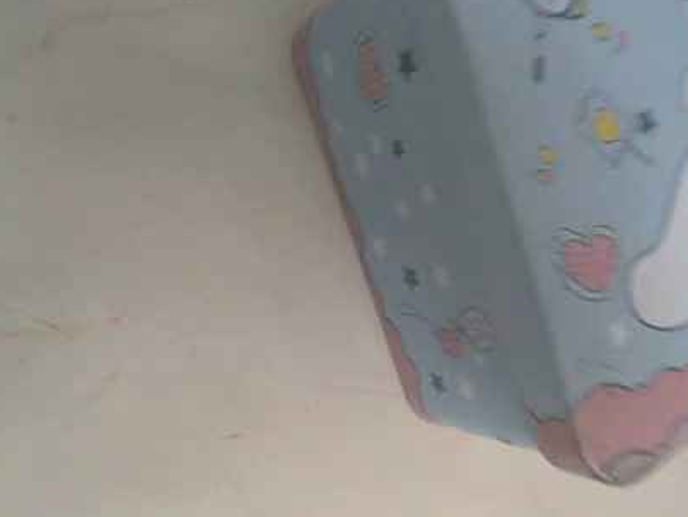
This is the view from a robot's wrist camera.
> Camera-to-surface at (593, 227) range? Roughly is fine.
14cm.
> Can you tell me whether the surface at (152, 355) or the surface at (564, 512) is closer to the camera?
The surface at (152, 355).
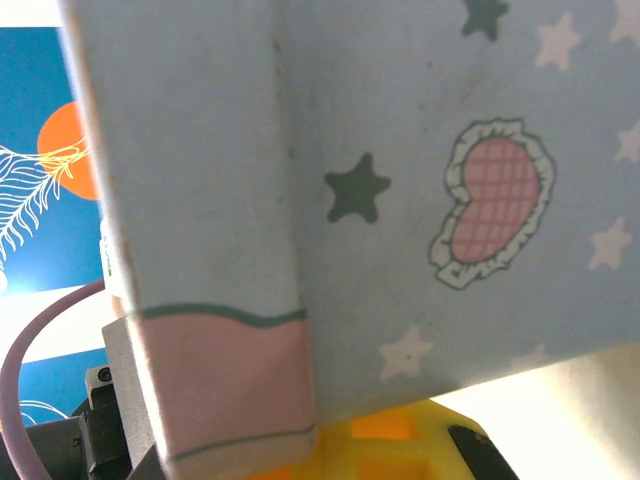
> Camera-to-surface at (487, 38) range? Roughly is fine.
4cm.
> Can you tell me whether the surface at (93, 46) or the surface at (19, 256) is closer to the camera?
The surface at (93, 46).
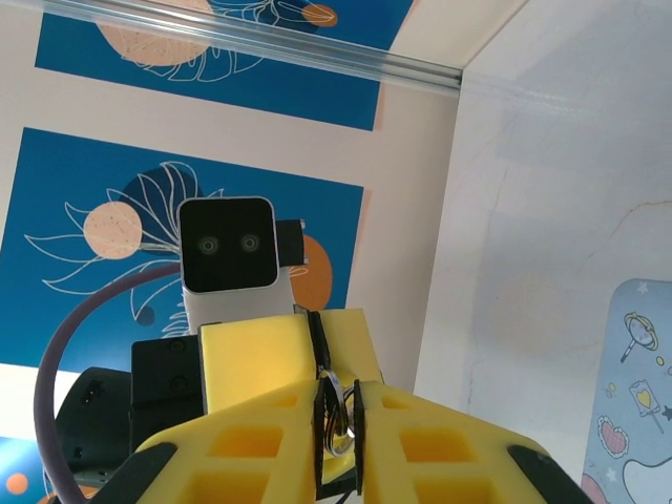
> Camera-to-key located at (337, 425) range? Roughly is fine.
10cm.
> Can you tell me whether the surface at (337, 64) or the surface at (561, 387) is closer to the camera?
The surface at (561, 387).
